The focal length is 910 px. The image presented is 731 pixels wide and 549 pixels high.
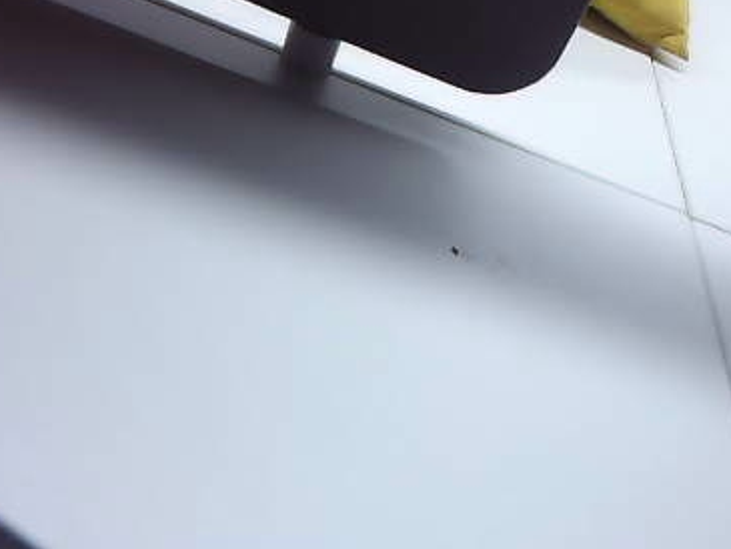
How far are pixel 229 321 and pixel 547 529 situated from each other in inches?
4.62

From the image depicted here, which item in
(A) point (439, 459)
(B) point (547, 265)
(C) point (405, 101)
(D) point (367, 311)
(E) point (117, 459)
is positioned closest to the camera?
(E) point (117, 459)

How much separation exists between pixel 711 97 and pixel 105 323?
44.3 cm

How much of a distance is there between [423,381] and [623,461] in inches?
2.89

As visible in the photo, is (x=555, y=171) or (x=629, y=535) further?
(x=555, y=171)

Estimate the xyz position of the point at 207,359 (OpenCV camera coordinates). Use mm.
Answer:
(-47, 25, 279)

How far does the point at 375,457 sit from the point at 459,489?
0.03 meters

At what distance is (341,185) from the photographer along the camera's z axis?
0.37 m

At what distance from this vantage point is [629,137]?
489mm

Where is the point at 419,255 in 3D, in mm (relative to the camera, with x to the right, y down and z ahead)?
(21, -7, 349)

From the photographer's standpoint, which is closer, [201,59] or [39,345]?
[39,345]

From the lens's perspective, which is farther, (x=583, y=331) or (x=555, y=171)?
(x=555, y=171)

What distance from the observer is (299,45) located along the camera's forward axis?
0.41 metres

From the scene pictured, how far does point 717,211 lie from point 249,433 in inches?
11.91

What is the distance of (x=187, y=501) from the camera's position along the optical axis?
0.793 ft

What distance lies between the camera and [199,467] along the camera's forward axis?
251 millimetres

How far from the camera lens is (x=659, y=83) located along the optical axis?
1.844 feet

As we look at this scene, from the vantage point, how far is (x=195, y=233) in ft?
1.04

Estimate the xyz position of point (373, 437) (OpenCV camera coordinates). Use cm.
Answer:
(0.3, 4.9, 27.6)

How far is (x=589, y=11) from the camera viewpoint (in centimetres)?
61.4

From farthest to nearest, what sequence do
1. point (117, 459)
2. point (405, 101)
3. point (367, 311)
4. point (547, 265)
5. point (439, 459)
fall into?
point (405, 101) → point (547, 265) → point (367, 311) → point (439, 459) → point (117, 459)

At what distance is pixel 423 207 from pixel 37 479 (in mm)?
190

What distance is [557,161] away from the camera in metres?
0.44
